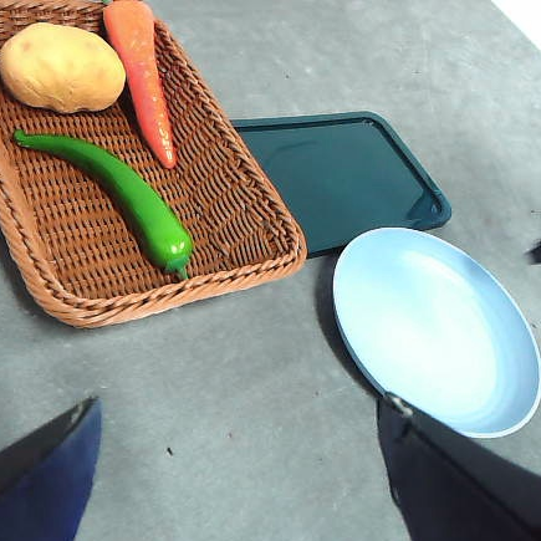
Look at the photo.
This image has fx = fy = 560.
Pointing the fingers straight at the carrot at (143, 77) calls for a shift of 7.9 cm left and 7.9 cm up.
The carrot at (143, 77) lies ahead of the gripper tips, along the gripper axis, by 37.3 cm.
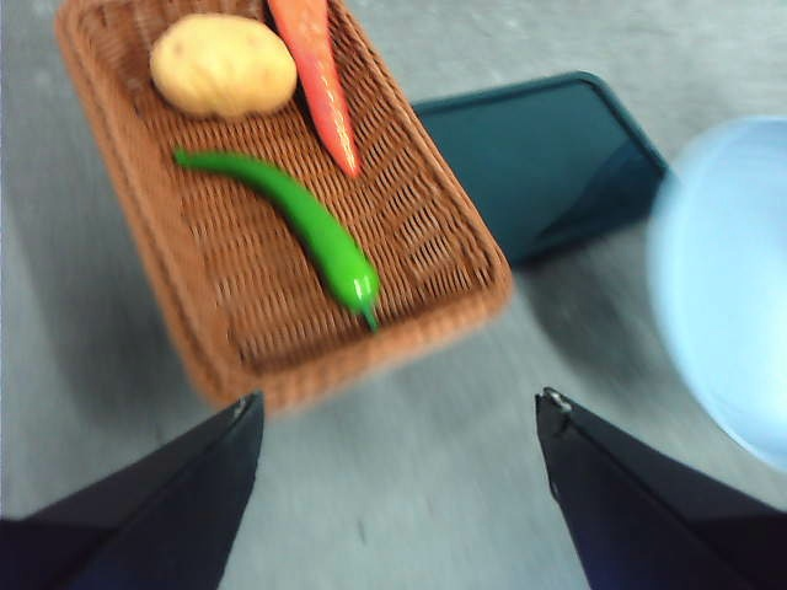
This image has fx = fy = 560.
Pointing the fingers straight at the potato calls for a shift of 11.4 cm left and 8.5 cm up.
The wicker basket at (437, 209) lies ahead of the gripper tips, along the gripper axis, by 25.1 cm.
